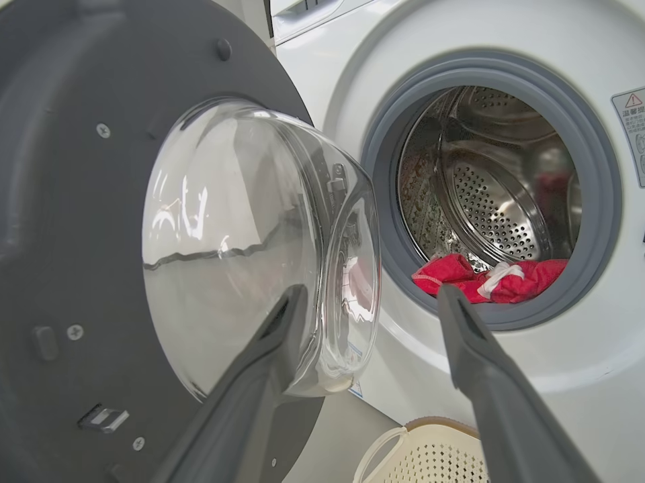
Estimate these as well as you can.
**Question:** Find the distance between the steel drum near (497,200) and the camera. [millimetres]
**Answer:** Around 712 millimetres.

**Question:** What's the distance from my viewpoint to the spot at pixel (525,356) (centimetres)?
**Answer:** Depth: 38.1 centimetres.

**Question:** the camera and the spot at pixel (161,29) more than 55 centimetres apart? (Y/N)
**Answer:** N.

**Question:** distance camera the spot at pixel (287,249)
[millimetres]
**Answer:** About 277 millimetres.

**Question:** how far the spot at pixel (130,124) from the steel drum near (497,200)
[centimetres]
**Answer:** Looks like 71.6 centimetres.

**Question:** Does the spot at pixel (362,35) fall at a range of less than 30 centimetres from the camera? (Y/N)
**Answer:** N.

